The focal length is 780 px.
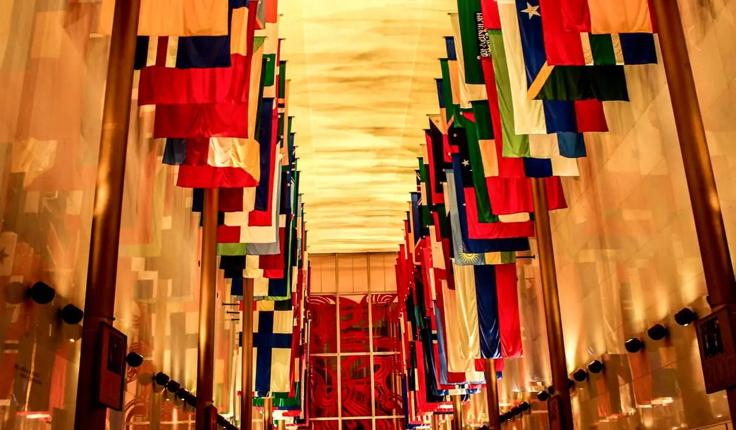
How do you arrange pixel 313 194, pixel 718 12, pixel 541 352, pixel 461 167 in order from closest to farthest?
pixel 718 12
pixel 461 167
pixel 541 352
pixel 313 194

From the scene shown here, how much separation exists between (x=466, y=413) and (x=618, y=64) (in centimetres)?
2430

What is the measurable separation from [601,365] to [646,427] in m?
2.26

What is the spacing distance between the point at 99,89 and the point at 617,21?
7578 millimetres

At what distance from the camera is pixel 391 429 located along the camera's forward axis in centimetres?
4428

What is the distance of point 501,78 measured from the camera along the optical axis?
542 inches

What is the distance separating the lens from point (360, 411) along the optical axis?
44.5 meters

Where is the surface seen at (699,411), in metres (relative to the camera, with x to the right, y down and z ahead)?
(5.08, 3.01, 11.97)

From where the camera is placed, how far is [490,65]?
15008mm

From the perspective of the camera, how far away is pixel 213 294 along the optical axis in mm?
15430

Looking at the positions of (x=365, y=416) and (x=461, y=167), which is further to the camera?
(x=365, y=416)

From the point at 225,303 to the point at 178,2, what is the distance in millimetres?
15381

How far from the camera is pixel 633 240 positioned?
14555mm

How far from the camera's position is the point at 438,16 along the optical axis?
2202 centimetres

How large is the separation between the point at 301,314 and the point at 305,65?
15558 millimetres

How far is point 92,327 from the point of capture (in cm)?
742

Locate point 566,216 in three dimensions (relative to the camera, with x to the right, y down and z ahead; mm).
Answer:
(4778, 46, 18828)

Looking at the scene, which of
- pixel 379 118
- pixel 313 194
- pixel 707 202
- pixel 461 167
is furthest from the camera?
pixel 313 194

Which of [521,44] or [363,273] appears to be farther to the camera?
[363,273]

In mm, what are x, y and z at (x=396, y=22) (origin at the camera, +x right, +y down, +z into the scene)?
(819, -5514, 22344)

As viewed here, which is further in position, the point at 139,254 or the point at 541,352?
the point at 541,352

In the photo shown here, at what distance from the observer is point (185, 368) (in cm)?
1836

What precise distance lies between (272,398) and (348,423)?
50.2 feet
